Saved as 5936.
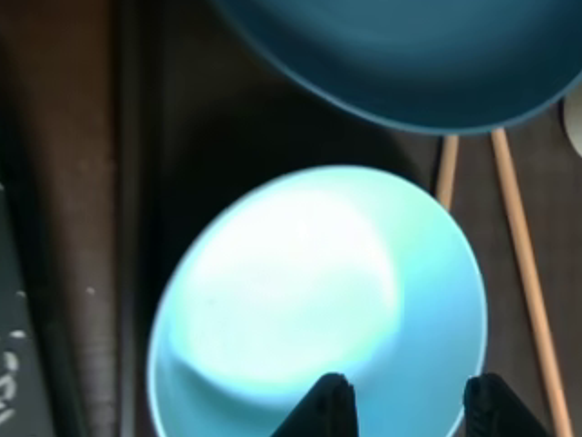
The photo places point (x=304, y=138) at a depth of 23.5 centimeters.
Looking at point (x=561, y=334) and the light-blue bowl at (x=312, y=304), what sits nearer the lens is the light-blue bowl at (x=312, y=304).
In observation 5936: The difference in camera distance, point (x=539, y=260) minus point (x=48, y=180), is 7.4 centimeters.
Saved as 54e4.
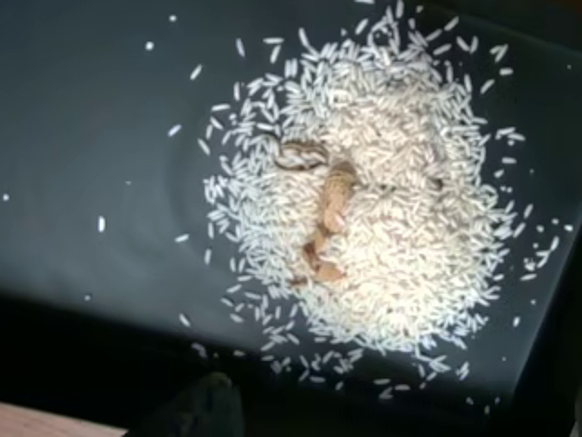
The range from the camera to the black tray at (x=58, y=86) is 23.6 centimeters.
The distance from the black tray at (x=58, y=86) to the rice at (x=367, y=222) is 12.5 centimeters.
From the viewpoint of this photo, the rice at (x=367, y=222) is 22.8 centimeters away.
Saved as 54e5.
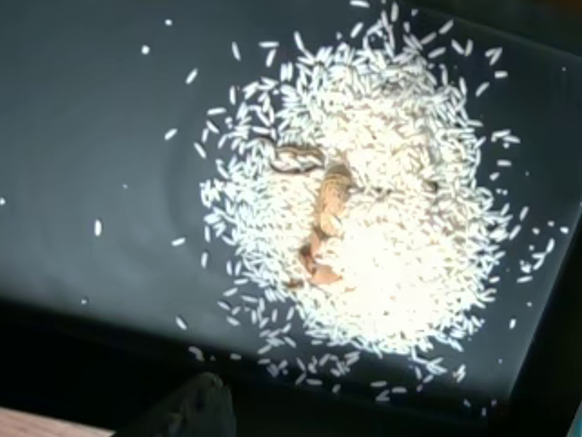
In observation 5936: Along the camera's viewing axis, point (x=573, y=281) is 29.3 centimeters out.
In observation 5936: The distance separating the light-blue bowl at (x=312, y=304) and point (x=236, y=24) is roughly 11.3 centimeters.
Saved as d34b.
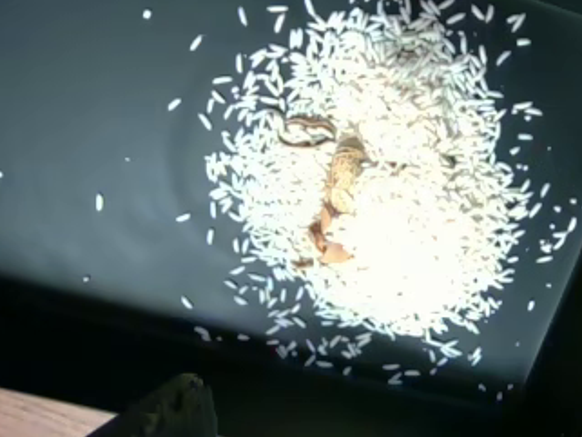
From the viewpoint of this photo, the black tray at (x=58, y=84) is 22.7 centimeters away.
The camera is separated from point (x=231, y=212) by 23.3 centimeters.
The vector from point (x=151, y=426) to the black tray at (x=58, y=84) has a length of 17.7 centimeters.
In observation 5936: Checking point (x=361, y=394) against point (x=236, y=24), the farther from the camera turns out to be point (x=361, y=394).
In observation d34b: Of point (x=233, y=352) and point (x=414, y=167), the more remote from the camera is point (x=233, y=352).
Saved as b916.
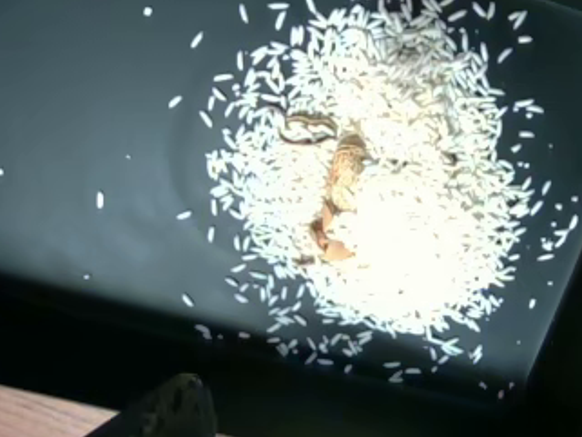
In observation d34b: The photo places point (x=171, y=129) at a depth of 22.6 centimeters.
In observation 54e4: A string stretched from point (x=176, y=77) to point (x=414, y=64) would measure 8.8 centimeters.
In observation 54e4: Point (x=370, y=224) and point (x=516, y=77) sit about 7.9 centimeters from each other.
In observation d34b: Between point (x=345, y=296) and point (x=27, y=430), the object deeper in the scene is point (x=27, y=430).
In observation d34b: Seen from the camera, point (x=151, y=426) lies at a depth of 8.0 centimeters.
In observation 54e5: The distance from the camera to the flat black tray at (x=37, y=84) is 23.7 centimeters.
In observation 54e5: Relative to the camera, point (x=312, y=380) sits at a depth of 26.1 centimeters.
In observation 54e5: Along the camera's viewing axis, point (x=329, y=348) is 25.6 centimeters out.
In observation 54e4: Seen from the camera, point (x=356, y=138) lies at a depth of 22.0 centimeters.
